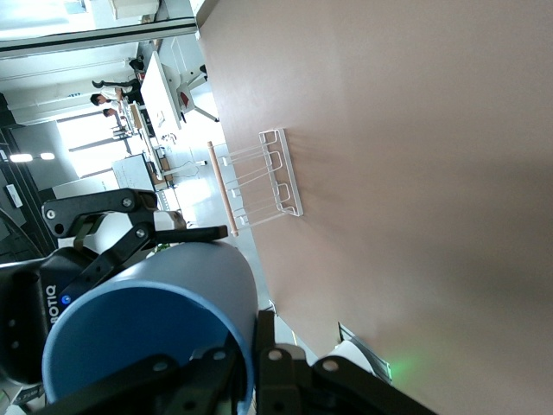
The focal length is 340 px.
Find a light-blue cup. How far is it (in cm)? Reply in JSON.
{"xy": [175, 304], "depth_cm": 19.1}
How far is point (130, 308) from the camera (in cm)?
17.0
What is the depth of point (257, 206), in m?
1.194
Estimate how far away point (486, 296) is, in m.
0.442
